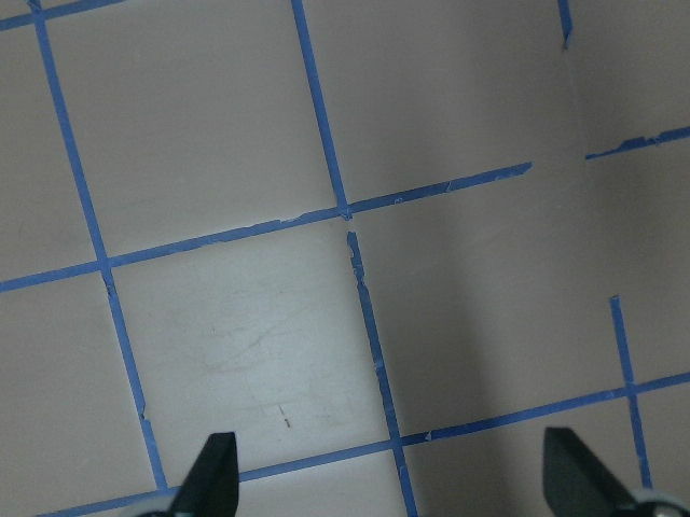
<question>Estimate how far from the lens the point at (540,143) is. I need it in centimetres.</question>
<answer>approx. 48.3 cm</answer>
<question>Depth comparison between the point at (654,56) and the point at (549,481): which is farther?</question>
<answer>the point at (654,56)</answer>
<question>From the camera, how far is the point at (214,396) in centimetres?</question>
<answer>approx. 50.1 cm</answer>
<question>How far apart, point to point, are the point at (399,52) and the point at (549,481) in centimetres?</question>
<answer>approx. 42.3 cm</answer>
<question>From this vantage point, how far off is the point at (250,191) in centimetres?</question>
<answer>approx. 48.4 cm</answer>
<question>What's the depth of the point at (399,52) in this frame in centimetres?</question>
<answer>approx. 47.5 cm</answer>
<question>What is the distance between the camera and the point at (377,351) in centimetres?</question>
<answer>approx. 49.8 cm</answer>
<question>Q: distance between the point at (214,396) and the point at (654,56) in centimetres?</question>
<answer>approx. 54.3 cm</answer>
